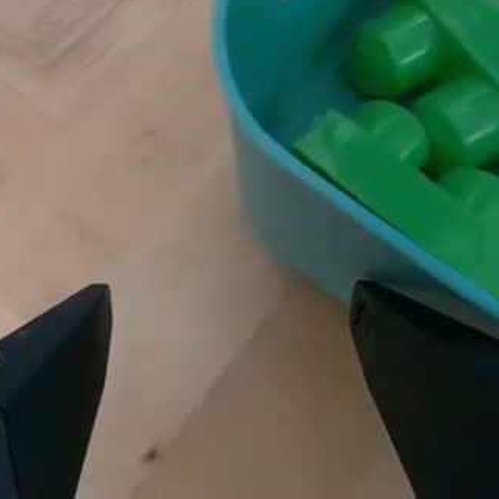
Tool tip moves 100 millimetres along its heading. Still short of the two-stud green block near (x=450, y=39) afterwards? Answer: No
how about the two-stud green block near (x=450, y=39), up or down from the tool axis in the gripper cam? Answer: Up
